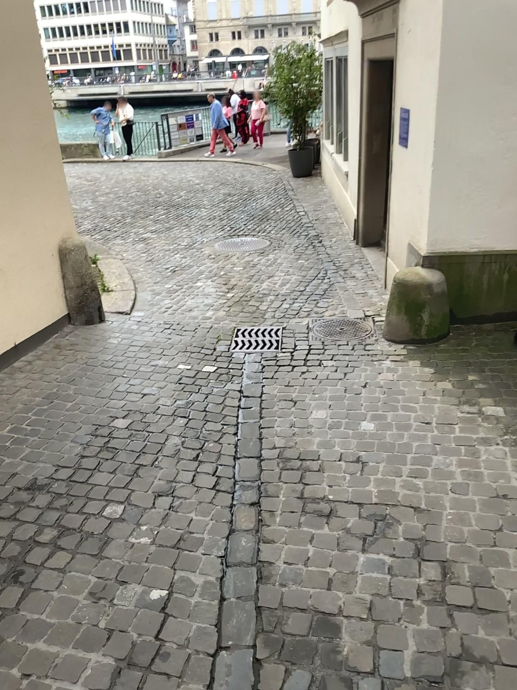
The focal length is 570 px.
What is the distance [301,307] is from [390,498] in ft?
8.89

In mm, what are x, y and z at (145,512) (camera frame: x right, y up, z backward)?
(-479, -747, -2455)

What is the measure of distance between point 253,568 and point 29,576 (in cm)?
82

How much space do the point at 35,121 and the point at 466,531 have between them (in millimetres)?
3653

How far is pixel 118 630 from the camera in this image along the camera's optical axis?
1.89 meters

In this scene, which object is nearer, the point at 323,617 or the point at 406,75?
the point at 323,617

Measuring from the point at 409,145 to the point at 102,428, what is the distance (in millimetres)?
3155

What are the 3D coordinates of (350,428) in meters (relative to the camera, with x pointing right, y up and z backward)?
(0.49, -0.48, -3.03)

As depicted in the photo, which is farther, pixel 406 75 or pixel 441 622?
pixel 406 75

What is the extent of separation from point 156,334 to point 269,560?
8.45 feet

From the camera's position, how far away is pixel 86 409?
3.32 metres

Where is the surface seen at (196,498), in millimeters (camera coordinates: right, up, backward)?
(-270, -716, -2549)

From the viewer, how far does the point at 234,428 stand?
312 centimetres

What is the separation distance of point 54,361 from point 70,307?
70cm

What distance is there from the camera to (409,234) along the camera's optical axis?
4.59m

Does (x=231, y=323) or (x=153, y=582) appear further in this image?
(x=231, y=323)

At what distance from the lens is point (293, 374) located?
147 inches

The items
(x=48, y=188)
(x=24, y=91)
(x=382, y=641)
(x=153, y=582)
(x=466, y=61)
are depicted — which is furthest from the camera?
(x=48, y=188)

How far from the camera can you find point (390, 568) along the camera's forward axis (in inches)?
81.4

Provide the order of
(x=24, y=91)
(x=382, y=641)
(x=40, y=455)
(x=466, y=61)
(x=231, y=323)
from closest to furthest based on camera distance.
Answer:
(x=382, y=641), (x=40, y=455), (x=466, y=61), (x=24, y=91), (x=231, y=323)

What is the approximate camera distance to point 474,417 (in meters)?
3.01

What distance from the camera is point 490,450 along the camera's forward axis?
2719 mm

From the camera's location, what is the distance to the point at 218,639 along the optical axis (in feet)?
6.12
